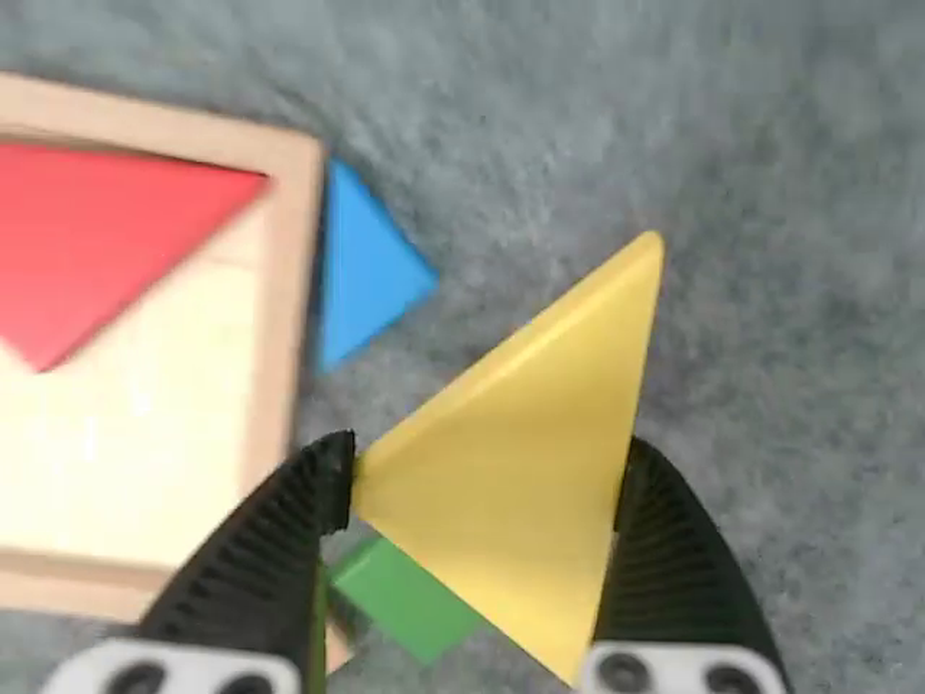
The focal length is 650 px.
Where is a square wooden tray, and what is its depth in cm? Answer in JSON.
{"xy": [292, 289], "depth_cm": 14.7}
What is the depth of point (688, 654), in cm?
7.5
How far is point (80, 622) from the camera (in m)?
0.17
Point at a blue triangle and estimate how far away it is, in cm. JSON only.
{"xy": [364, 273], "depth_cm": 14.6}
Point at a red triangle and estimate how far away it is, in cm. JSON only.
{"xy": [101, 233], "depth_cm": 14.0}
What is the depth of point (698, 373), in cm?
16.5
